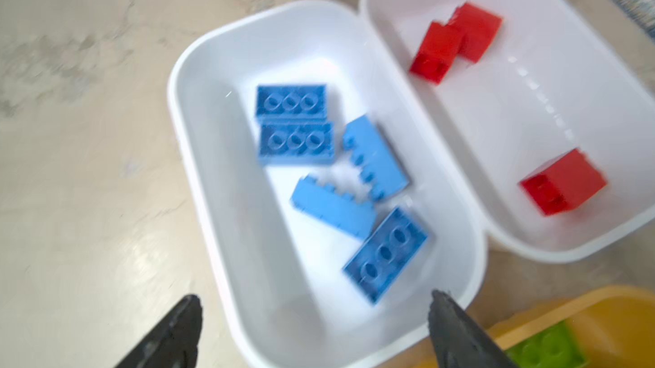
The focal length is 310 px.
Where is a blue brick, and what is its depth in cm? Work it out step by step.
Pixel: (390, 248)
Edges: (358, 287), (413, 220)
Size in the image = √((413 − 358)² + (287 − 220)²) = 87 px
Real size ≈ 6.2 cm
Distance = focal length × real size ÷ size in the image = 310 × 6.2 ÷ 87 = 22.1 cm
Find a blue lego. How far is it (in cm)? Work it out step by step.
Pixel: (348, 215)
Edges: (295, 188), (373, 224)
Size in the image = √((373 − 295)² + (224 − 188)²) = 86 px
Real size ≈ 6.3 cm
Distance = focal length × real size ÷ size in the image = 310 × 6.3 ÷ 86 = 22.7 cm
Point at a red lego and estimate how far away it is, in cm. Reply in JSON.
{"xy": [565, 183], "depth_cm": 22.9}
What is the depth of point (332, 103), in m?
0.29
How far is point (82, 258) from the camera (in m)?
0.25
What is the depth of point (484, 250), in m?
0.18
